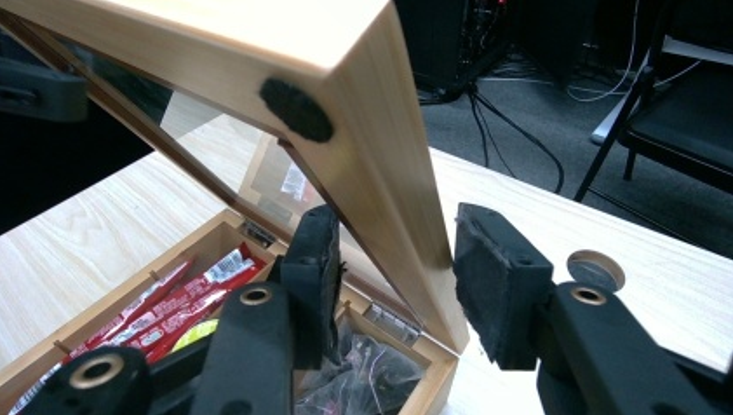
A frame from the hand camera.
[request] How far is the point at (467,131) from me, looking through this camera?
[reply] 159.9 cm
[request] Give the depth of the point at (582,72) relative to the camera.
[reply] 190.1 cm
[request] Along the optical axis, what's the offset from the point at (77,248) to the point at (692,20)?
[reply] 35.3 cm
